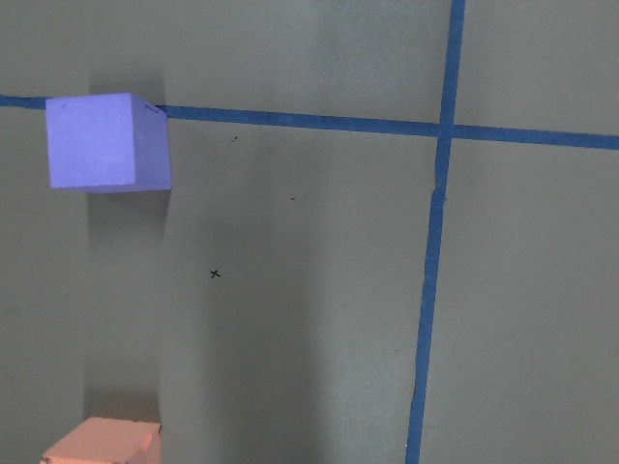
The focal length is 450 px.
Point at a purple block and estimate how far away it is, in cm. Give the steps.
Pixel: (106, 141)
Edges: (48, 146), (168, 140)
Size in the image = sqrt((168 - 48)^2 + (146 - 140)^2) = 120 px
Actual size: about 8.2 cm
Distance from the camera = focal length * actual size / size in the image = 450 * 8.2 / 120 = 30.7 cm
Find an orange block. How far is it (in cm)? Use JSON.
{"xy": [103, 442], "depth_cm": 32.5}
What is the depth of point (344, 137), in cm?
34.1
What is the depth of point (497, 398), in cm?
33.9
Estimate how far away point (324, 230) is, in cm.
34.4
